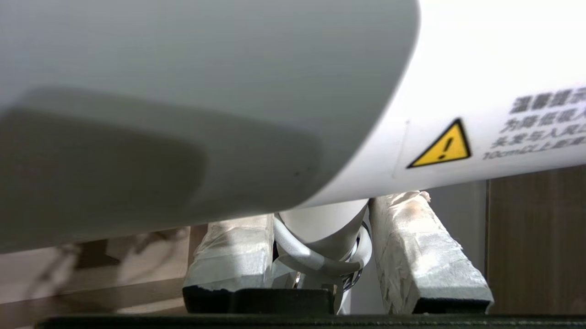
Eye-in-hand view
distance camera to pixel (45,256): 55.8 cm
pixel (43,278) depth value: 55.8 cm
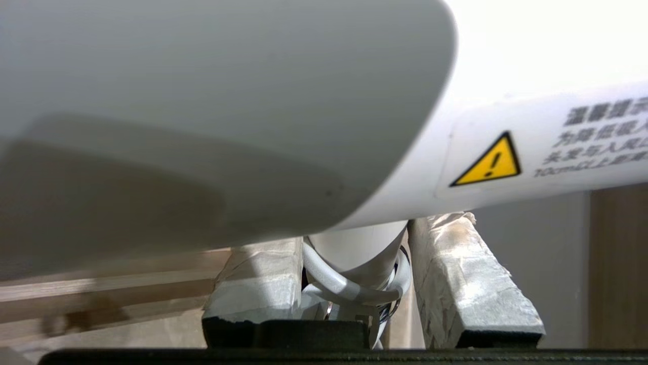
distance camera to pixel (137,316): 38.5 cm
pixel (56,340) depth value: 33.7 cm
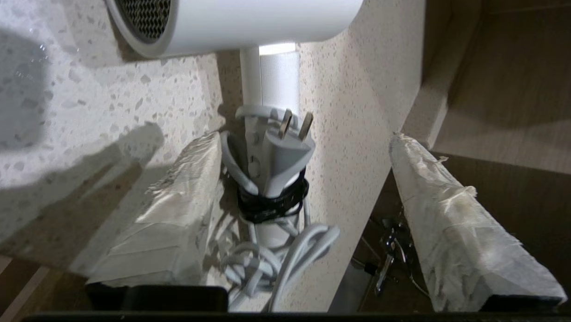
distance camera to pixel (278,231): 20.3 cm
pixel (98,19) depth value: 13.1 cm
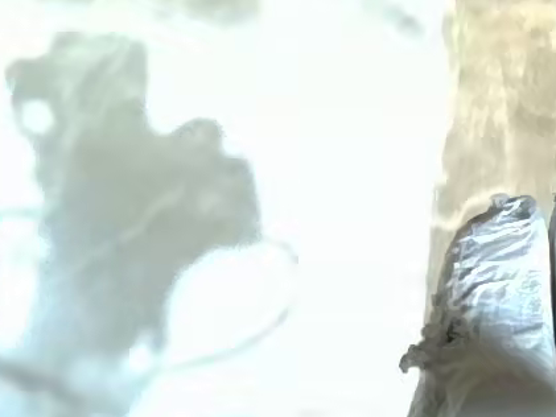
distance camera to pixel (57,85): 48.4 cm
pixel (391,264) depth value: 56.5 cm
